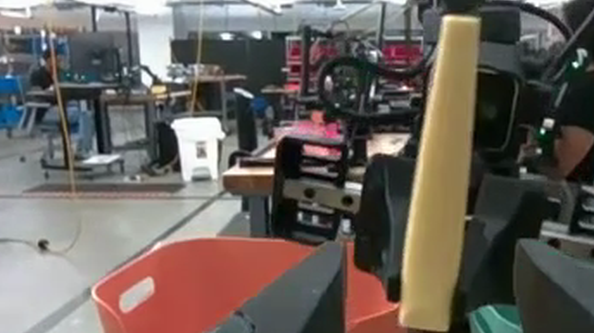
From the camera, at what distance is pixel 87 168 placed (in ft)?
18.924

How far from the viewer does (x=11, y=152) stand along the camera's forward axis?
19.994ft

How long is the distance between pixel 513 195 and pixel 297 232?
0.119 m

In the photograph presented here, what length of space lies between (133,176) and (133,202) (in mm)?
797

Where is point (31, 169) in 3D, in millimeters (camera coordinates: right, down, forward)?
(-2588, 37, 6000)

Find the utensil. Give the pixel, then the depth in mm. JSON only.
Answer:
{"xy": [437, 183], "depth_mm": 187}

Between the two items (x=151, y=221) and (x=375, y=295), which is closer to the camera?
(x=375, y=295)

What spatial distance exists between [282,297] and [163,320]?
0.570 metres

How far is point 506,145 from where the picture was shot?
10.72 inches

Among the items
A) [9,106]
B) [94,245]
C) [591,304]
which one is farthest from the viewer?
[9,106]

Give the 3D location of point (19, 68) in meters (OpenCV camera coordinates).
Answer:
(-2.648, -0.954, 5.889)

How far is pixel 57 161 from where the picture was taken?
592.4cm

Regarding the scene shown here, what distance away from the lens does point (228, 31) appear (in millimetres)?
5748

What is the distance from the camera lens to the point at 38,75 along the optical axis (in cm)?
575.8

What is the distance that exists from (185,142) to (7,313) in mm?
2627

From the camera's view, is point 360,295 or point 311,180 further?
point 360,295

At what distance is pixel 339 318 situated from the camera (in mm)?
93

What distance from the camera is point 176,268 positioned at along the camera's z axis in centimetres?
63.8
